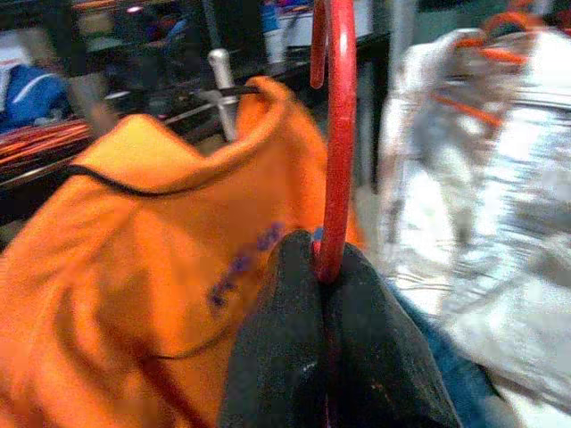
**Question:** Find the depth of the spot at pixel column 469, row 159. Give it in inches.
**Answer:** 15.9 inches

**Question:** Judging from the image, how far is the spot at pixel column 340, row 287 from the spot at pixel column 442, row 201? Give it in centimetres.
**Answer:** 40.0 centimetres

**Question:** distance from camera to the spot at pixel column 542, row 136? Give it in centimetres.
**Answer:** 29.8 centimetres

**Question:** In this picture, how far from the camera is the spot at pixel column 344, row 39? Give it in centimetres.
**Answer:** 6.1 centimetres

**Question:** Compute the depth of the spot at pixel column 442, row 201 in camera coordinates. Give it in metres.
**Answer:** 0.430 metres

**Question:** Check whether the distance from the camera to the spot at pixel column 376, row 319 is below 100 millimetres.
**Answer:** yes

